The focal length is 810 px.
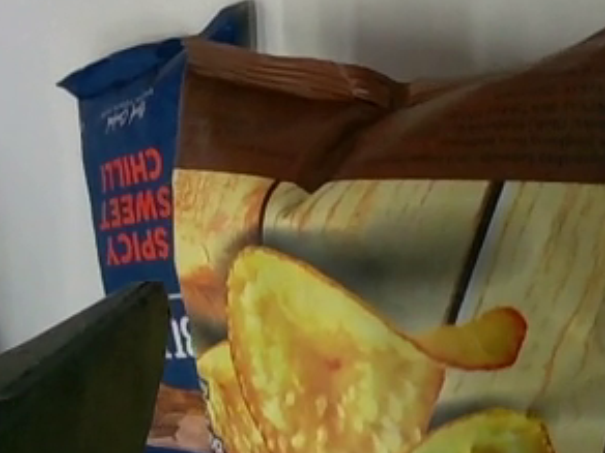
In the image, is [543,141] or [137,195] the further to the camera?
[137,195]

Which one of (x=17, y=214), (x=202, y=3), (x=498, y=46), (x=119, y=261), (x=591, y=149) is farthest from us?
(x=17, y=214)

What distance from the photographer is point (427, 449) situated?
175 mm

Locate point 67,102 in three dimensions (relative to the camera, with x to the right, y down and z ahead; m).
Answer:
(-0.126, -0.068, 0.456)

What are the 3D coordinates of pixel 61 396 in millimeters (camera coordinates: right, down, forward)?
(-31, 22, 109)

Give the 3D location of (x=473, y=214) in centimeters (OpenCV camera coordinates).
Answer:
(3.5, -0.3, 16.5)

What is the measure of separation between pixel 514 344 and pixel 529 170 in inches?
1.40

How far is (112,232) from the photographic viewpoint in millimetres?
378

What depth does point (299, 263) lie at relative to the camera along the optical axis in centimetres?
19.3

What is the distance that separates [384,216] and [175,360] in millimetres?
200

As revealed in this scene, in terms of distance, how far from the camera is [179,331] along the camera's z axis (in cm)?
34.7

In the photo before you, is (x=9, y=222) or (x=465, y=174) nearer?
(x=465, y=174)

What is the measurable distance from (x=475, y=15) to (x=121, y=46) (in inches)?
8.47

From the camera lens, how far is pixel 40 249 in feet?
1.653

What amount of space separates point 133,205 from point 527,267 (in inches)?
9.21

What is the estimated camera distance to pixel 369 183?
0.182 m

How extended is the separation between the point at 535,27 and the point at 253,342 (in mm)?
119

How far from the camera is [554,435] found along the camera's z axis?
169 millimetres

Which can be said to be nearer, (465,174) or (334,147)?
(465,174)

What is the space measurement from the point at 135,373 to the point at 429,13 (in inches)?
6.55

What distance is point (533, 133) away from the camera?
16.2 centimetres

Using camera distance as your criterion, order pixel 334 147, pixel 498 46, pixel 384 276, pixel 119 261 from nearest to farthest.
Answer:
1. pixel 384 276
2. pixel 334 147
3. pixel 498 46
4. pixel 119 261

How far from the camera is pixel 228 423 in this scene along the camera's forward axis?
231 mm
